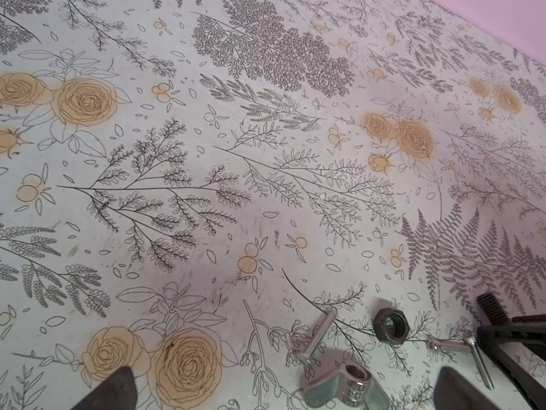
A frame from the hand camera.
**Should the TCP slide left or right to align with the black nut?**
Easy: right.

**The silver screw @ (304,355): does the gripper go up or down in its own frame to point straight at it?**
Shift down.

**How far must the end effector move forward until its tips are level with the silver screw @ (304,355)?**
67 mm ahead.

